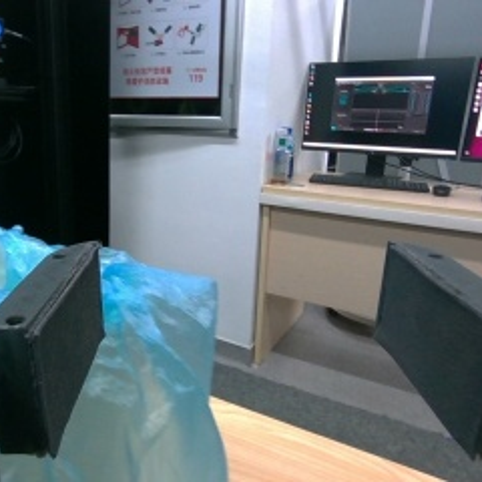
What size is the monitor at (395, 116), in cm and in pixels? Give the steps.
Real span ~ 57.5 cm
Edge pixels: (306, 116), (462, 116)
Apparent span = 462 - 306 = 156 px
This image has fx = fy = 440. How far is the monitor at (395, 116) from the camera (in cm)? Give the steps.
Depth = focal length * real span / apparent span = 440 * 57.5 / 156 = 162.2 cm
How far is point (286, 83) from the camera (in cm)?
163.7
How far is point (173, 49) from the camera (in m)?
1.59
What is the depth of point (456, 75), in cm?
152.6
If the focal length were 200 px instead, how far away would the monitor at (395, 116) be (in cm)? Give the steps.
Depth = focal length * real span / apparent span = 200 * 57.5 / 156 = 73.7 cm
